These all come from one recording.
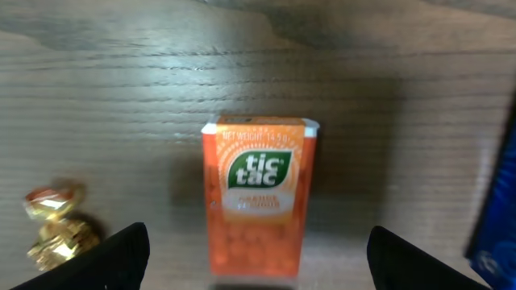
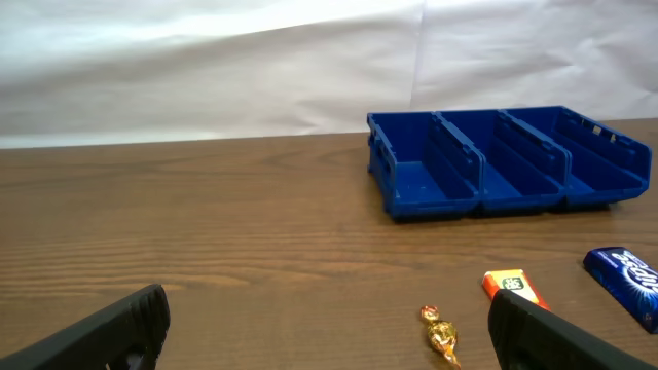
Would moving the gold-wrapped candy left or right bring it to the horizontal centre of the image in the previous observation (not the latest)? Right
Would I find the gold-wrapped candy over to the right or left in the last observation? Right
